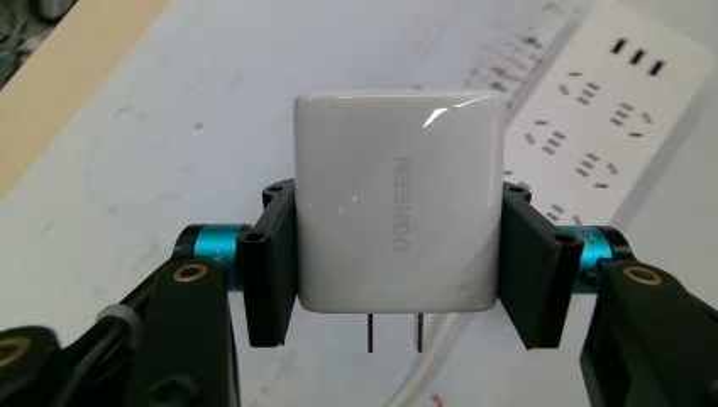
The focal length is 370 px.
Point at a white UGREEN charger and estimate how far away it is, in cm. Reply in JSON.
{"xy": [400, 150], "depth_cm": 8.9}
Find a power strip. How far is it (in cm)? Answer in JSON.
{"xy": [590, 129], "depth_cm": 24.1}
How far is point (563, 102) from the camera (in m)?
0.245
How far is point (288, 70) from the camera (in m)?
0.292
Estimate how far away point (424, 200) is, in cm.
9.0
